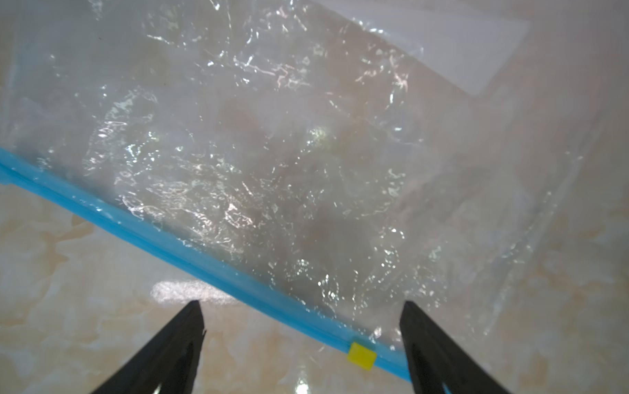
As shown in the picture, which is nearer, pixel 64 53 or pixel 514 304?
pixel 64 53

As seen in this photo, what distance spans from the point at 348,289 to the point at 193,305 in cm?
7.8

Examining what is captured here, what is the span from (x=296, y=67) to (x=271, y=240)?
0.083m

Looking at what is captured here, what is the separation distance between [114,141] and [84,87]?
0.091 ft

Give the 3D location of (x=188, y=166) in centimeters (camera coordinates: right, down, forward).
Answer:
(-6.5, -1.5, 11.6)

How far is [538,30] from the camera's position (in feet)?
0.378

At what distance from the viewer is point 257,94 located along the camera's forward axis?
0.112m

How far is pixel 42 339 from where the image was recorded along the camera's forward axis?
0.411 feet

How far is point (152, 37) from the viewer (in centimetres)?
10.6

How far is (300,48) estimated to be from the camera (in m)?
0.110

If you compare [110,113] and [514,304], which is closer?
[110,113]

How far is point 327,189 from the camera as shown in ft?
0.395

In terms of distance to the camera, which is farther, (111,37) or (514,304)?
(514,304)

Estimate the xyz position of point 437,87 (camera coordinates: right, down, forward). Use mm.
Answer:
(61, -51, 116)

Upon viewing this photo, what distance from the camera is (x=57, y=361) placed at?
0.127 m

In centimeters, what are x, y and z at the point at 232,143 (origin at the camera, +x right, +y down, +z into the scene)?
(-4.2, -2.5, 11.5)

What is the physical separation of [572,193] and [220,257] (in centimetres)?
18.8

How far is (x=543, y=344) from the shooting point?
137 mm

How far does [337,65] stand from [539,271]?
14.9 cm

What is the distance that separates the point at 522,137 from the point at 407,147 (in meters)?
0.060

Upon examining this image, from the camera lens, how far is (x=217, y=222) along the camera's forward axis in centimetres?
12.1
